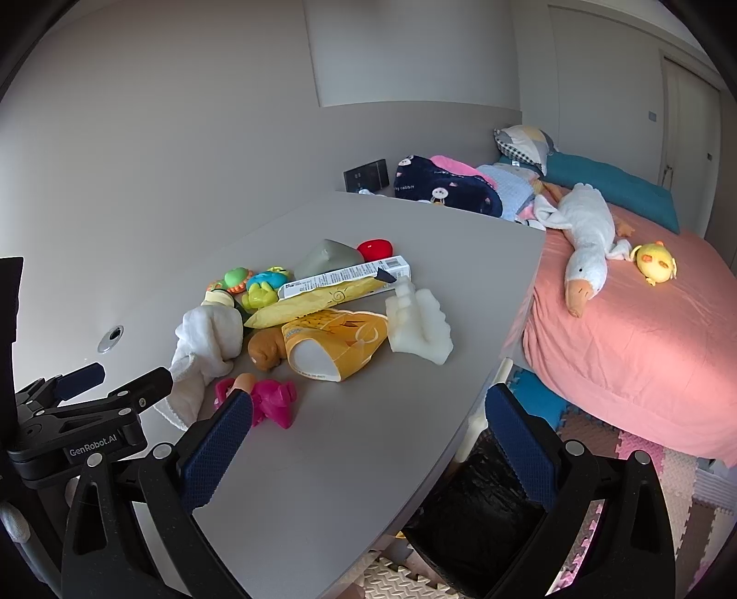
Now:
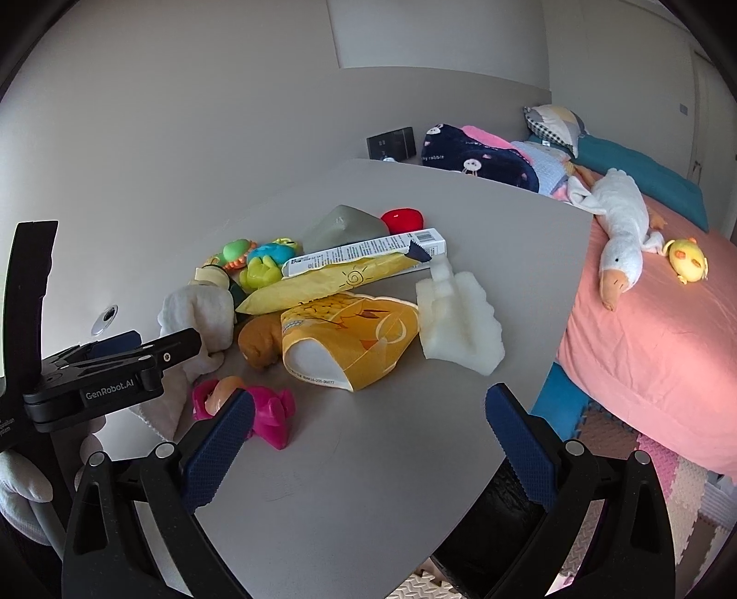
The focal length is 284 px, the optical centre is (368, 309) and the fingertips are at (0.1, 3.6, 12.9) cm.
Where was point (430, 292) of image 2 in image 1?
[395, 305]
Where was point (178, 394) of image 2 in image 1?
[197, 394]
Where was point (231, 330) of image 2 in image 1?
[241, 341]
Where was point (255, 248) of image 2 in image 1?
[253, 275]
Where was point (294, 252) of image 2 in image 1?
[286, 278]
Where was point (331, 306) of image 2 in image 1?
[321, 318]
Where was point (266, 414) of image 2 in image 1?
[275, 398]
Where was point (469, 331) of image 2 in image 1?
[424, 332]
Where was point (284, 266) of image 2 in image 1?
[280, 290]
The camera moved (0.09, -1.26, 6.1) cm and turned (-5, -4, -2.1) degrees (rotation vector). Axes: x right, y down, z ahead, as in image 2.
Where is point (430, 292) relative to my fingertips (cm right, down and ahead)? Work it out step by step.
In image 1: (395, 305)
Lens distortion: too large to triangulate
Estimated depth ≈ 18.3 cm
Right of the camera = (x - centre x) · depth / focal length = (430 - 368) · 18.3 / 284 = 4.0 cm
Down from the camera = (y - centre y) · depth / focal length = (292 - 309) · 18.3 / 284 = -1.1 cm
From the fingertips = (right, down, depth) - fingertips = (4.0, -1.1, 18.3) - (0.1, 3.6, 12.9) = (3.9, -4.7, 5.4) cm
If I closed now, would that point be between the fingertips? no
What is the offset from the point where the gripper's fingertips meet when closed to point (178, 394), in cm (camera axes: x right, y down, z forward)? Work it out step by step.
In image 1: (197, 394)
Lens distortion: too large to triangulate
Estimated depth ≈ 17.0 cm
Right of the camera ≈ -14.3 cm
Down from the camera ≈ 6.4 cm
From the fingertips = (right, down, depth) - fingertips = (-14.3, 6.4, 17.0) - (0.1, 3.6, 12.9) = (-14.4, 2.8, 4.1) cm
If I closed now, would that point be between the fingertips? no
